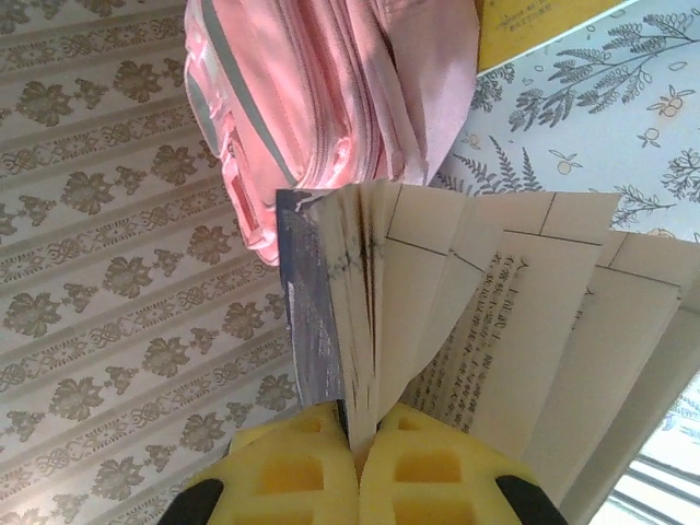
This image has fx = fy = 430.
Point [549, 206] is at a depth of four inches.
From the lens, point [674, 411] is about ten inches away.
Point [58, 504] is at a depth of twenty-five inches.
In this photo, of point [291, 113] and point [63, 121], the more distant one is point [63, 121].
